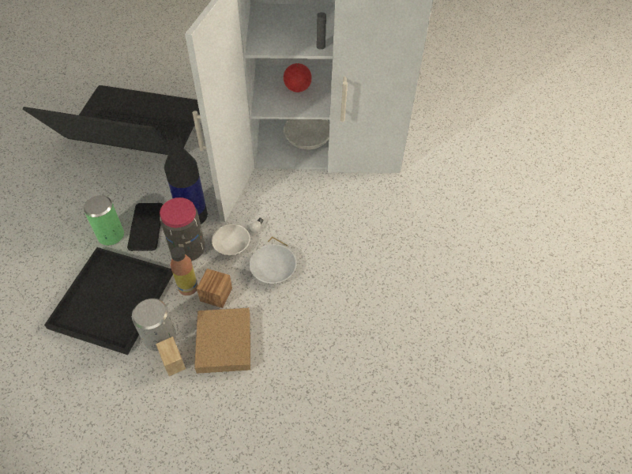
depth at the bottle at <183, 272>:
1.29m
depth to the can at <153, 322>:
1.20m
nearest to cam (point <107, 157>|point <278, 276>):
Point <278, 276>
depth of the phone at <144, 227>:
1.48m
